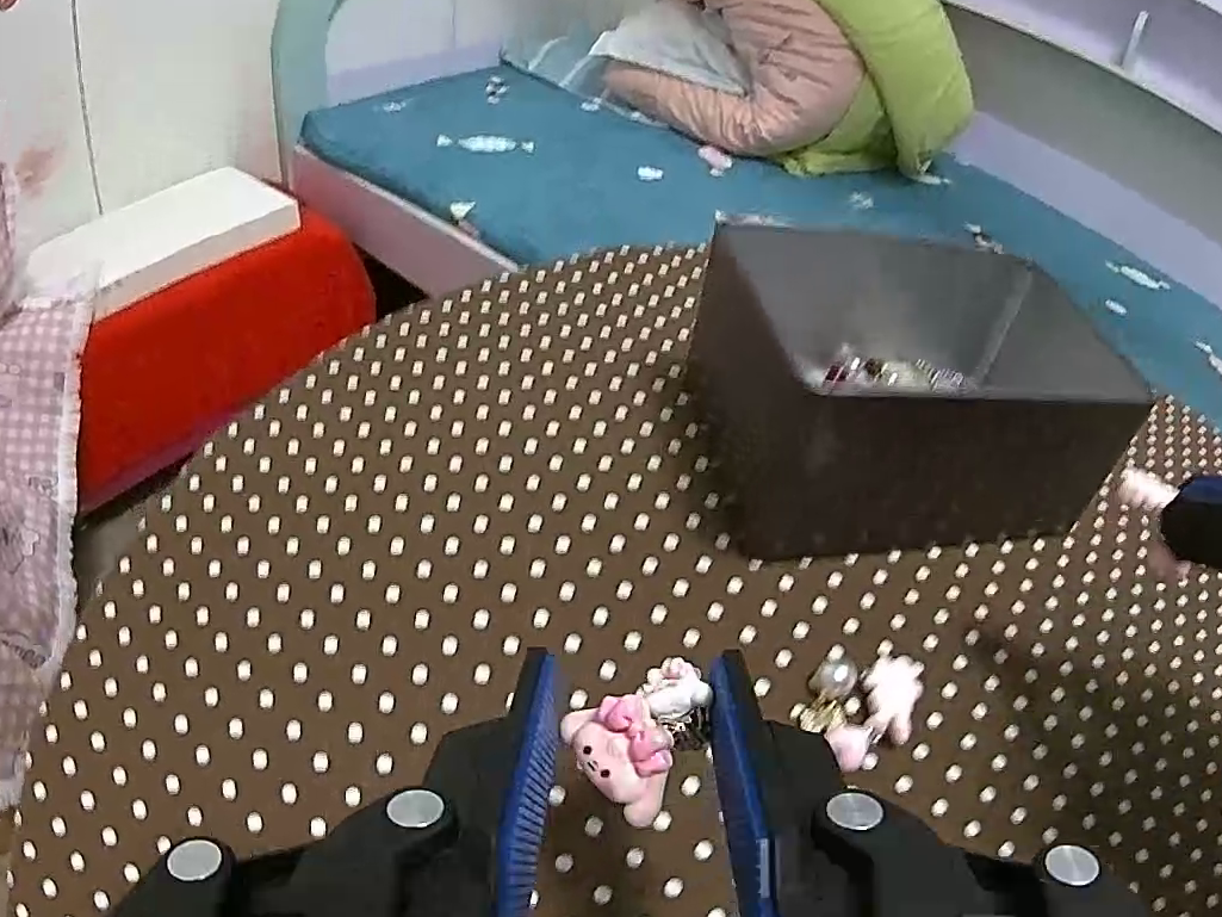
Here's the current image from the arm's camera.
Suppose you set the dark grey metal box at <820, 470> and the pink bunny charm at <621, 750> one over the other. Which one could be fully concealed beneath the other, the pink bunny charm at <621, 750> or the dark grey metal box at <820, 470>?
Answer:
The pink bunny charm.
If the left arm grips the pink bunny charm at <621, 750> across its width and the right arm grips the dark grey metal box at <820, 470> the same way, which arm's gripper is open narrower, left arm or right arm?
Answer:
Left arm.
